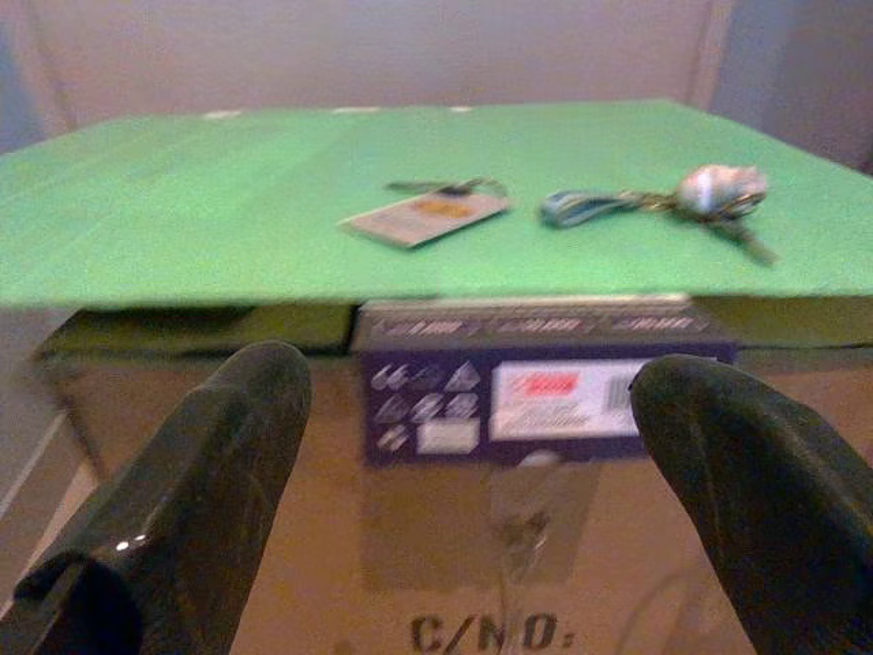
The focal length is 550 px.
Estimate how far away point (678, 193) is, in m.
0.296
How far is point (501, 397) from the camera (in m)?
0.195
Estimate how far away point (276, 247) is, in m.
0.265
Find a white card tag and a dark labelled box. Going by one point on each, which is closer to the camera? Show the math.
White card tag: pixel (419, 219), depth ≈ 29.0 cm
Dark labelled box: pixel (513, 381), depth ≈ 19.3 cm
Depths: 19.3 < 29.0
Closer: dark labelled box
